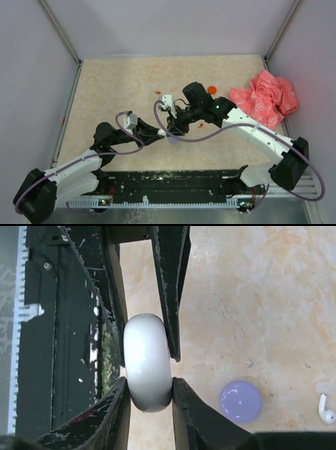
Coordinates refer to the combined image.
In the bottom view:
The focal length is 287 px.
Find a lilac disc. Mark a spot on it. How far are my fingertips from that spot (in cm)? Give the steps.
Where the fingertips would meet: at (153, 383), depth ≈ 14.9 cm
Lilac disc: at (241, 400), depth ≈ 32.5 cm
Ahead = object depth - fingertip depth = 32.5 - 14.9 = 17.6 cm
Right of the fingertips ≈ 9.5 cm
Down from the fingertips ≈ 4.4 cm
Total distance = √(ahead² + right² + down²) = √(17.6² + 9.5² + 4.4²) = 20.5 cm
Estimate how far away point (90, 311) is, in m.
0.392
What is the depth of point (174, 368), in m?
0.363
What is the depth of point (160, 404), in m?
0.133
